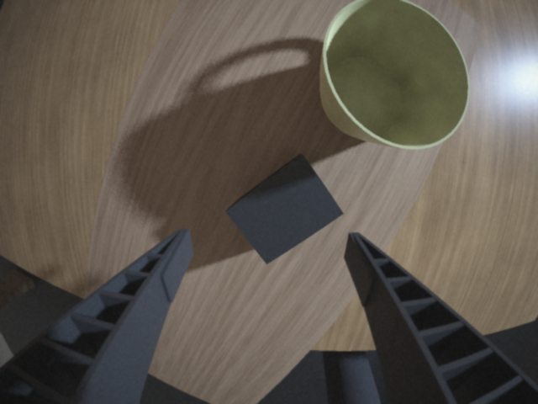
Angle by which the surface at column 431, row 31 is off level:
87°
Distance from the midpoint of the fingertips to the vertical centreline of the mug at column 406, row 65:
10.4 cm
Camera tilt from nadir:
13°
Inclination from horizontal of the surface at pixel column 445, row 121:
86°
